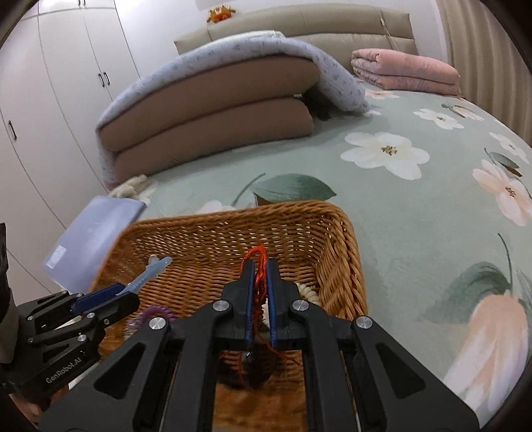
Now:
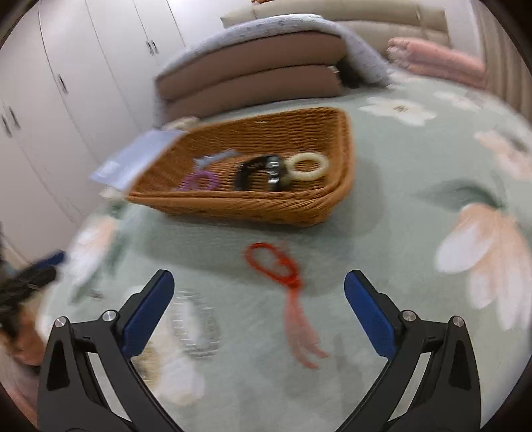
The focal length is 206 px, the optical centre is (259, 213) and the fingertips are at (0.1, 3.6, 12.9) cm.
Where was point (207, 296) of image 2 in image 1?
out of view
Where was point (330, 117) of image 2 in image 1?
[321, 220]
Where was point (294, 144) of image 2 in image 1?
[269, 255]
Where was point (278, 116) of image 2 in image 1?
[246, 218]
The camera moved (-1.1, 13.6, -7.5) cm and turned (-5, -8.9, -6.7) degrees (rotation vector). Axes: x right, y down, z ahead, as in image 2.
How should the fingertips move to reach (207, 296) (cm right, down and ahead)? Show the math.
In image 1: out of view, so can't triangulate
Depth by eye ≈ 18.9 cm
Right of the camera ≈ -5.1 cm
Down from the camera ≈ 8.3 cm
From the fingertips = (right, down, depth) - fingertips = (-5.1, 8.3, 18.9) - (0.1, 3.6, 12.9) = (-5.2, 4.7, 6.0) cm
Between the fingers? no
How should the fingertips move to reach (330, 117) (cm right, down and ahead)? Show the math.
In image 1: (321, 220)
Lens distortion: too large to triangulate
Depth by eye ≈ 25.8 cm
Right of the camera ≈ 10.2 cm
Down from the camera ≈ -13.7 cm
From the fingertips = (right, down, depth) - fingertips = (10.2, -13.7, 25.8) - (0.1, 3.6, 12.9) = (10.1, -17.3, 12.9) cm
Between the fingers? no
